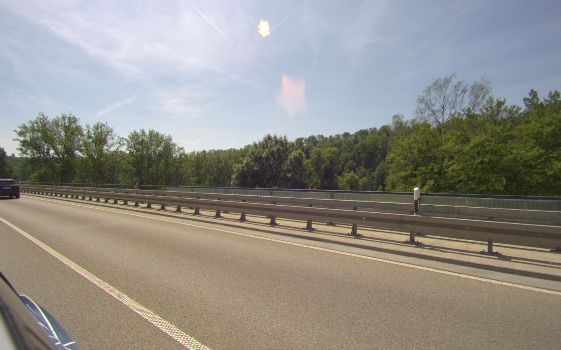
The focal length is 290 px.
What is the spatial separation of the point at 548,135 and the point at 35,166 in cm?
8613

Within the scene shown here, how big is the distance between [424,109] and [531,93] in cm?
1697

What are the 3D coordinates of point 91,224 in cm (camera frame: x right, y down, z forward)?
(-605, 161, 956)

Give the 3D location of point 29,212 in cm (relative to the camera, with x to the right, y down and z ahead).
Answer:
(-1119, 171, 1319)

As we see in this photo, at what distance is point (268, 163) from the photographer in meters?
34.8

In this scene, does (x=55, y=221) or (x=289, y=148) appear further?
(x=289, y=148)

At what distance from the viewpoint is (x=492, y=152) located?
62.9 feet

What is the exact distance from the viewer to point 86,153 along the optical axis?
6974 centimetres

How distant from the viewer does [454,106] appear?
33909 millimetres

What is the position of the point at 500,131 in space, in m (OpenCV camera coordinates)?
(14.55, -2.66, 18.91)

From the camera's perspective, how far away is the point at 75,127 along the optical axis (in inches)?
2630

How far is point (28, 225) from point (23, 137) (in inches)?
2860

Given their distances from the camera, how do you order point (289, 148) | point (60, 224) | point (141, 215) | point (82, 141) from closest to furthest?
point (60, 224)
point (141, 215)
point (289, 148)
point (82, 141)

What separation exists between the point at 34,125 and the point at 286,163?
67.7m

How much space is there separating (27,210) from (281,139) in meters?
26.7

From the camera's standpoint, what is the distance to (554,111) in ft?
65.7

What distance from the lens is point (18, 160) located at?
64.7 m

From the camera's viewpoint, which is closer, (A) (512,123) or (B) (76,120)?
(A) (512,123)

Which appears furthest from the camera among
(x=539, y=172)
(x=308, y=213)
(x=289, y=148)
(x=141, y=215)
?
(x=289, y=148)

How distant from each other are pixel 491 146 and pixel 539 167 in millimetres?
2692

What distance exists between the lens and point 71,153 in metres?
65.7

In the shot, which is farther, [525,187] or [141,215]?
[525,187]

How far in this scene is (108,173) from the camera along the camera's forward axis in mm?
78736
